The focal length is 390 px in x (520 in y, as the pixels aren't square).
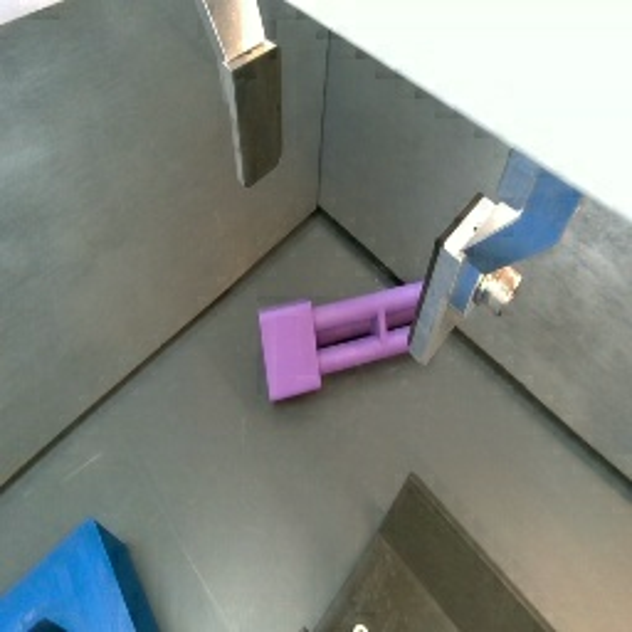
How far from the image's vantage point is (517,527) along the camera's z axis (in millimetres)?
271

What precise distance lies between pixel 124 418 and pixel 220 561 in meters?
0.120

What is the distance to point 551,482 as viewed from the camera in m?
0.286

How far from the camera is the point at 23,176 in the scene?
27.9 centimetres

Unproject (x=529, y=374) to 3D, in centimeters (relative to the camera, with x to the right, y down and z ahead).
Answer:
(17.8, 3.3, 30.9)

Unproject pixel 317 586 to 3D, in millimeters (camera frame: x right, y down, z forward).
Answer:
(6, 134, 256)

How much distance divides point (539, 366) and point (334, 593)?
20.5 centimetres

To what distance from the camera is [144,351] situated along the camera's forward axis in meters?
0.328

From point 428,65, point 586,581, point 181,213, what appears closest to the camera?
point 428,65

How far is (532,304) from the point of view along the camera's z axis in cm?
30.9

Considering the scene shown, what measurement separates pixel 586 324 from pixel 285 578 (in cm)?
26.2

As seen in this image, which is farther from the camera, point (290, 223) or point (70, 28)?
point (290, 223)

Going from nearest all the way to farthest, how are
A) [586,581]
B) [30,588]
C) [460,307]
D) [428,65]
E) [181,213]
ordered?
[428,65] < [460,307] < [30,588] < [586,581] < [181,213]

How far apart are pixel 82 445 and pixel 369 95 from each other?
1.147ft

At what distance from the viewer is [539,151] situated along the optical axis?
65 millimetres

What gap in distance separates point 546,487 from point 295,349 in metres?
0.202

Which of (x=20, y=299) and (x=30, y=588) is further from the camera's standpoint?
(x=20, y=299)

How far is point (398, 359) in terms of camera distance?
13.20 inches

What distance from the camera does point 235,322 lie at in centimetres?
35.4

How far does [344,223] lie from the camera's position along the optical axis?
39.6 cm

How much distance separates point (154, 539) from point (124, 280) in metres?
0.154

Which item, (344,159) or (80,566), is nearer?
(80,566)

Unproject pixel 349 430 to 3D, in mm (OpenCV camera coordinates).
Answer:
(32, 66, 306)
